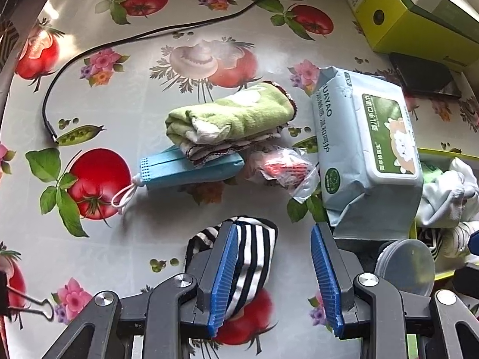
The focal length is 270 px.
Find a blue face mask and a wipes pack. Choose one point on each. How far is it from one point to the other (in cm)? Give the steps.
Blue face mask: at (164, 170), depth ≈ 19.9 cm
Wipes pack: at (370, 171), depth ≈ 21.0 cm
Offset in the image plane ≈ 16.7 cm
Depth offset = 21.0 − 19.9 = 1.1 cm
Straight-line distance = √(offset in the image plane² + depth offset²) = √(16.7² + 1.1²) = 16.7 cm
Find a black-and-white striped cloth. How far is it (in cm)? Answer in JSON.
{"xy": [258, 234], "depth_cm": 20.9}
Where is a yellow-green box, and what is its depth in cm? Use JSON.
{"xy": [392, 27], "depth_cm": 32.0}
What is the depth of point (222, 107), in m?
0.20
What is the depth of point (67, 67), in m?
0.23
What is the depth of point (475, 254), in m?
0.15
